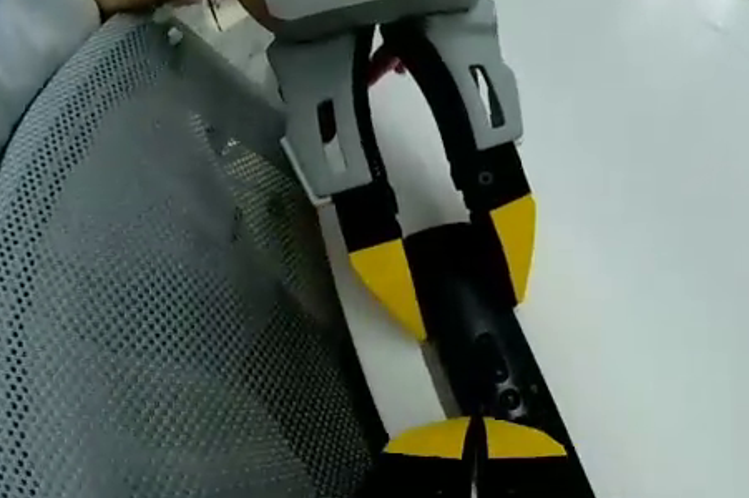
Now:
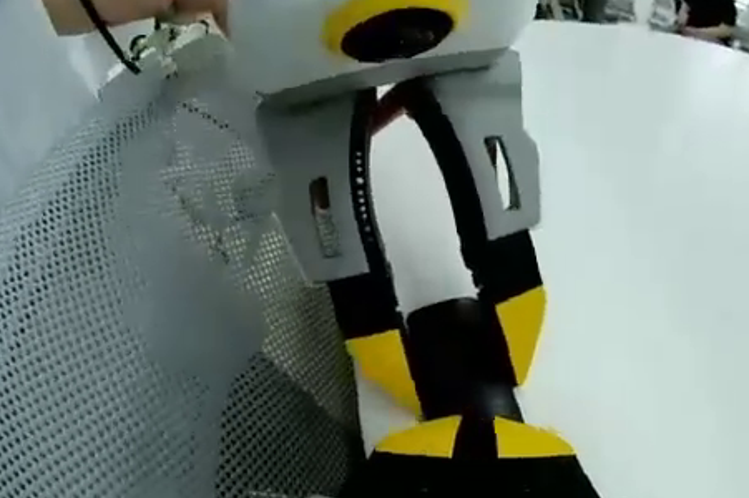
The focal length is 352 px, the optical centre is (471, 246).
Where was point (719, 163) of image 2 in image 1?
[680, 76]
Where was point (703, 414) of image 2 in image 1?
[688, 321]
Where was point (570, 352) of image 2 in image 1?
[559, 270]
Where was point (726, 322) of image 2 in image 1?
[700, 233]
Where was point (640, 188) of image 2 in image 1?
[605, 102]
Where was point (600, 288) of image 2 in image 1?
[578, 204]
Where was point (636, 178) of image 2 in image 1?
[600, 92]
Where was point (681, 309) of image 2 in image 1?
[657, 221]
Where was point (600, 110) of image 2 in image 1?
[555, 25]
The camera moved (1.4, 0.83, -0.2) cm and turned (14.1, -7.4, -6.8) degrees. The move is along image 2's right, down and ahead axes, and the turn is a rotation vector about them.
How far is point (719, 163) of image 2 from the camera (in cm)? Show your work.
Match in image 1: (680, 76)
Lens distortion: too large to triangulate
Estimated depth: about 27.2 cm
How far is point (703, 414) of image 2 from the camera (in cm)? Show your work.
Match in image 1: (688, 321)
Lens distortion: too large to triangulate
Estimated depth: about 13.0 cm
